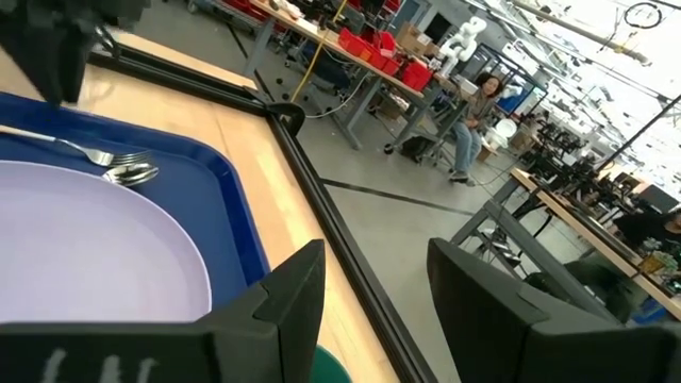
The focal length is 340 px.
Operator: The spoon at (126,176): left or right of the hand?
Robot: Left, I think.
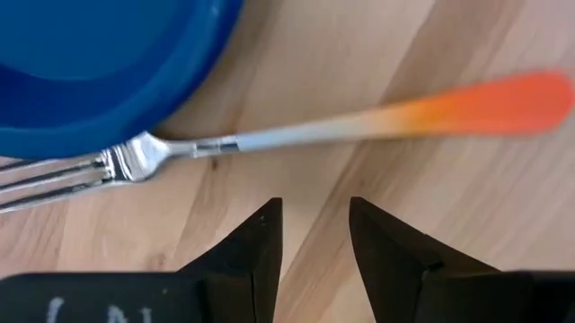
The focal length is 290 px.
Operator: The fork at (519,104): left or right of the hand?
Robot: Right, I think.
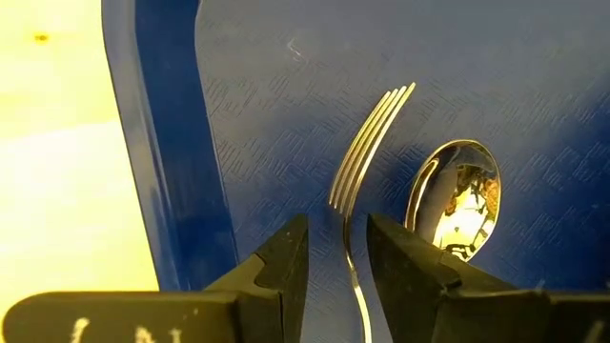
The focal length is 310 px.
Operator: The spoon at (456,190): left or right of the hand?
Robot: Right, I think.
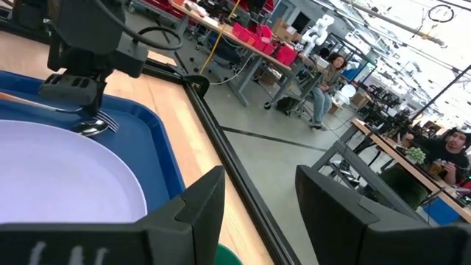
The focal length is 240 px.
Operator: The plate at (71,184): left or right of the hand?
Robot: Left, I think.
